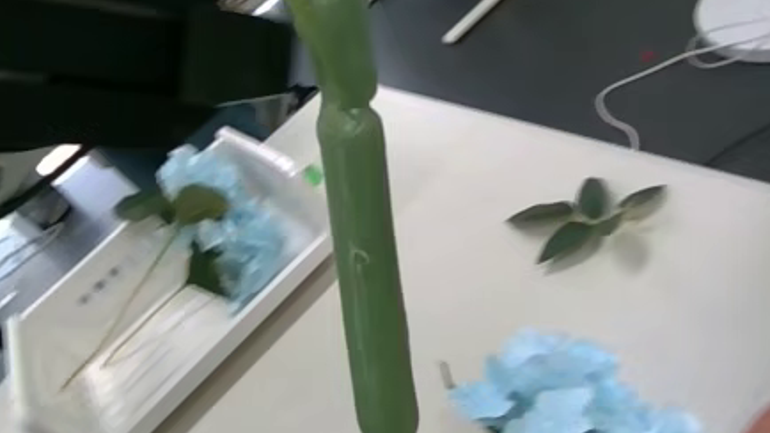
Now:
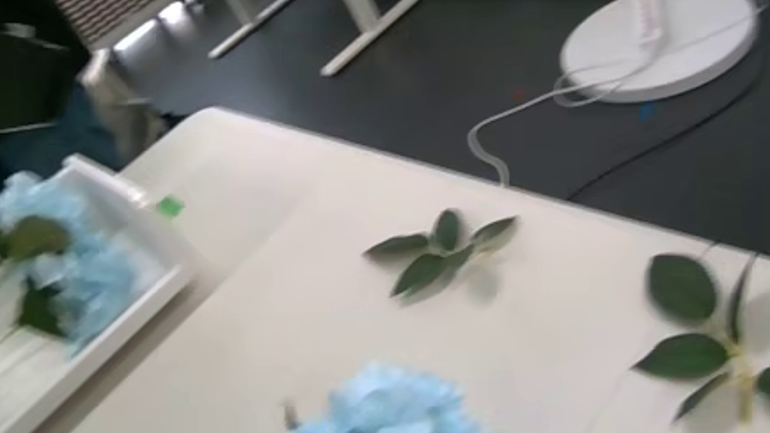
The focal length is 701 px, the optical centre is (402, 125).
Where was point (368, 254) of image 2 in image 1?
[510, 222]
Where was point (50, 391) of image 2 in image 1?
[217, 344]
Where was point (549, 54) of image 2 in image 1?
[680, 13]
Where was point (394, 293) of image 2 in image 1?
[539, 260]
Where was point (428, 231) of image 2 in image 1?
[571, 199]
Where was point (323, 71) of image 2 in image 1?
[444, 39]
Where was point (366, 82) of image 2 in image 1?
[488, 49]
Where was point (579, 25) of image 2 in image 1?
out of view
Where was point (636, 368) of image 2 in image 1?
out of view
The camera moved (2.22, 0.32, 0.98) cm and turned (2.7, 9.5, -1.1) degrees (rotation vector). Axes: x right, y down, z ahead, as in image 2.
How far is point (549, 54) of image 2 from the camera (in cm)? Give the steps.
Match in image 1: (680, 13)
Lens distortion: small
Without the rotation = (680, 13) rotated by (-2.7, -9.5, 1.1) degrees = (553, 55)
Shift in x = 553 - 549 = 4 px, too small to triangulate
Estimated depth ≈ 219.1 cm
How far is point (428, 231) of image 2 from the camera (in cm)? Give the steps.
Match in image 1: (571, 199)
Lens distortion: small
Without the rotation = (571, 199) rotated by (-2.7, -9.5, 1.1) degrees = (451, 232)
Shift in x = 451 - 428 = 23 px
Pixels from centre = 451 - 402 = 49 px
Depth = (focal length × move right - pixels from centre × move ahead) / shift = (701 × 2.22 - 49 × 0.98) / 23 = (1556.22 - 48.02) / 23 = 1508.2 / 23 = 65.6 cm
